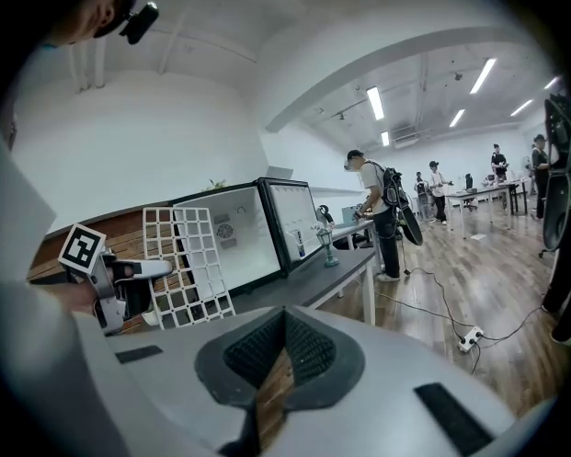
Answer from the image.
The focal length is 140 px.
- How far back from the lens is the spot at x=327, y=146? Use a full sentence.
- Along the camera's viewing axis, the spot at x=327, y=146 is 298.0 cm out.
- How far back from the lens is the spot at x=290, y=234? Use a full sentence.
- Along the camera's viewing axis, the spot at x=290, y=234 is 61.8 cm out.
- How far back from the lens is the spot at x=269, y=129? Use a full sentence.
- Along the camera's viewing axis, the spot at x=269, y=129 is 142.4 cm out.
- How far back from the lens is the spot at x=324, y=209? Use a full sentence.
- Along the camera's viewing axis, the spot at x=324, y=209 is 240.0 cm out.
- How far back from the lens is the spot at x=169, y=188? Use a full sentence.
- Along the camera's viewing axis, the spot at x=169, y=188 is 82.7 cm out.
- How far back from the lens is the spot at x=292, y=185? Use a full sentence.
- Along the camera's viewing axis, the spot at x=292, y=185 is 76.9 cm out.
